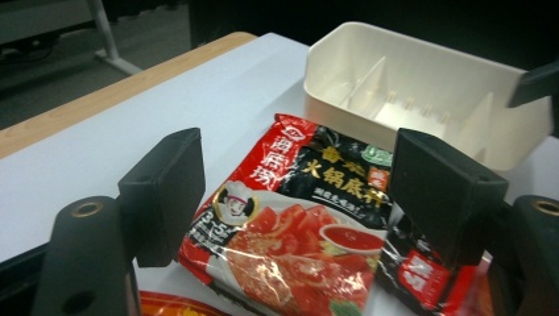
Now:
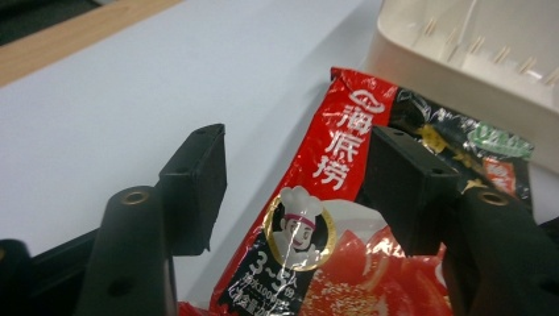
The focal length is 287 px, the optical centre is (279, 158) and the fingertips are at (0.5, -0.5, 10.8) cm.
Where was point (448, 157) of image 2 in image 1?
[339, 165]
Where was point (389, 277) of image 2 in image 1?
[288, 231]
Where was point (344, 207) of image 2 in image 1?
[268, 194]
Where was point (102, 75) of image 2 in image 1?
[124, 122]
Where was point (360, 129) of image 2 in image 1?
[284, 150]
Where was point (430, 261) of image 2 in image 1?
[318, 225]
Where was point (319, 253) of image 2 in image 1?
[246, 217]
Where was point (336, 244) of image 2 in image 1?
[258, 213]
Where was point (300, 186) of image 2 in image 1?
[240, 181]
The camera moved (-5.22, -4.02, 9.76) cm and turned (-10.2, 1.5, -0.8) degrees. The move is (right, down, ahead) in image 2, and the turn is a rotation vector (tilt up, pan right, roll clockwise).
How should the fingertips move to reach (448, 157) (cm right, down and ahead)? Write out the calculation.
Match in image 1: (339, 165)
Lens distortion: small
Without the rotation = (339, 165) rotated by (10.2, -1.5, 0.8) degrees = (332, 114)
Parallax in x = 332 − 448 = -116 px
Pixels from centre = 332 − 279 = 53 px
Depth = (focal length × move right − pixels from centre × move ahead) / parallax = (287 × (-5.22) − 53 × 9.76) / (-116) = (-1498.14 − 517.28) / (-116) = -2015.42 / (-116) = 17.4 cm
Right of the camera ≈ 10.4 cm
Down from the camera ≈ -0.1 cm
Offset = (right, down, depth) − fingertips = (10.4, -0.1, 17.4) − (0.5, -0.5, 10.8) = (9.9, 0.4, 6.6) cm
Would closing now pinch that exact spot? no
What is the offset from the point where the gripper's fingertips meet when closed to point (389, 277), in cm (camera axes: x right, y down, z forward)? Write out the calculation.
Match in image 1: (288, 231)
Lens distortion: small
Without the rotation = (288, 231) rotated by (10.2, -1.5, 0.8) degrees = (280, 178)
Parallax in x = 280 − 389 = -109 px
Pixels from centre = 280 − 279 = 1 px
Depth = (focal length × move right − pixels from centre × move ahead) / parallax = (287 × (-5.22) − 1 × 9.76) / (-109) = (-1498.14 − 9.76) / (-109) = -1507.9 / (-109) = 13.8 cm
Right of the camera = (x − centre x) × depth / focal length = (389 − 279) × 13.8 / 287 = 5.3 cm
Down from the camera = (y − centre y) × depth / focal length = (277 − 158) × 13.8 / 287 = 5.7 cm
Offset = (right, down, depth) − fingertips = (5.3, 5.7, 13.8) − (0.5, -0.5, 10.8) = (4.8, 6.2, 3.0) cm
Would closing now pinch that exact spot? no
